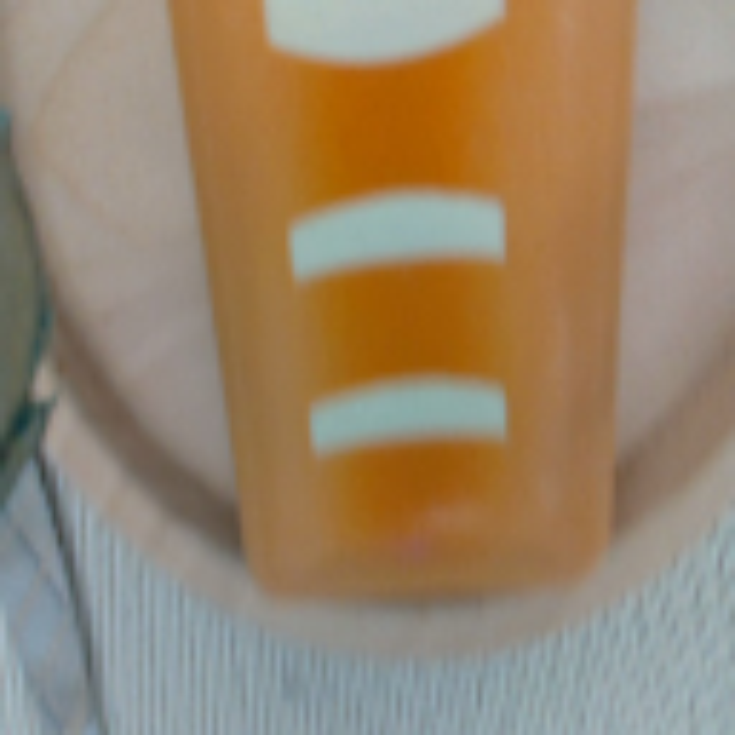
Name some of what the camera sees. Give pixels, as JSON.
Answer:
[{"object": "bread", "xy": [404, 289]}, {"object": "tan plate", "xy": [175, 490]}]

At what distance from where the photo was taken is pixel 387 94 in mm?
63
